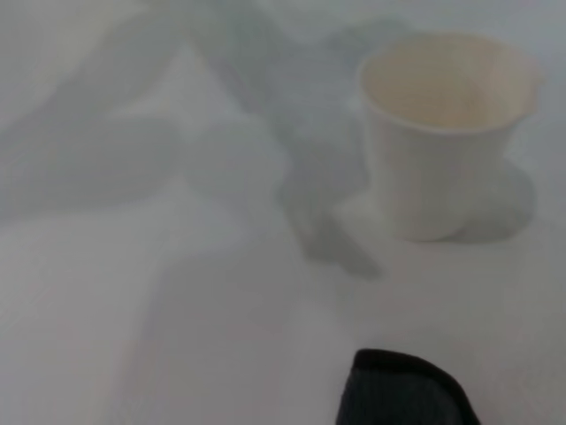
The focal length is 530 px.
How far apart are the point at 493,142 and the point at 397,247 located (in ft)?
0.264

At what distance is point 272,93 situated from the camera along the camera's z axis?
368 mm

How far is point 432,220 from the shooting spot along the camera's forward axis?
0.272 meters

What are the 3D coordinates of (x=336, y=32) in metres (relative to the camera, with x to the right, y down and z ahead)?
(0.036, -0.138, 0.410)

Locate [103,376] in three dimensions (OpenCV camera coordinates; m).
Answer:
(-0.084, 0.074, 0.245)

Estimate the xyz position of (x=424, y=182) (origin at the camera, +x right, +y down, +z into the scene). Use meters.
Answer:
(0.061, -0.014, 0.244)

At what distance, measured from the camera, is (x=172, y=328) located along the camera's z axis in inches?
10.20

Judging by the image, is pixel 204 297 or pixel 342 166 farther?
pixel 342 166

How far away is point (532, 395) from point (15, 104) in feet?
1.176

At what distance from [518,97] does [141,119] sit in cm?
23.2

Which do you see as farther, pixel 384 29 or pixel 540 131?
pixel 384 29

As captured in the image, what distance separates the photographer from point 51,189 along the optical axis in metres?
0.321

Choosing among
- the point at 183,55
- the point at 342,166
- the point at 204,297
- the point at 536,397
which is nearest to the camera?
the point at 536,397

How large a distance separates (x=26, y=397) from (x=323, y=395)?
0.132 metres

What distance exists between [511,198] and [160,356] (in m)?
0.205

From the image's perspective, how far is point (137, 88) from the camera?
0.377 metres

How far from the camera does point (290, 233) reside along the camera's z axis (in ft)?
0.960

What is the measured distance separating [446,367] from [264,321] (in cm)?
8.6

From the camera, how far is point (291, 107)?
35.9 cm

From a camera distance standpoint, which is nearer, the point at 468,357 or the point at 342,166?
the point at 468,357

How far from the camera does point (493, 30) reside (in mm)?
402

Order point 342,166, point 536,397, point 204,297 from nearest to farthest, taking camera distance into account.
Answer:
point 536,397
point 204,297
point 342,166

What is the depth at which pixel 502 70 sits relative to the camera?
0.802 ft
